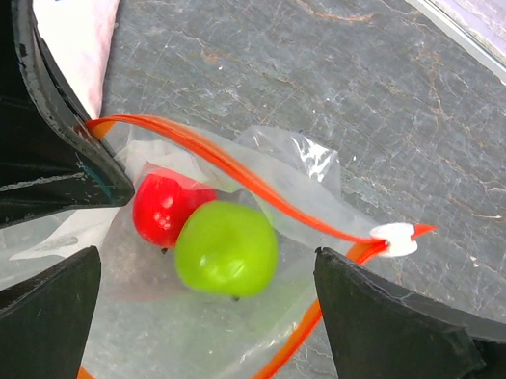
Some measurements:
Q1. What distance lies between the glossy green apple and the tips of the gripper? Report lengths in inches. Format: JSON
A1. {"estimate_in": 5.3}

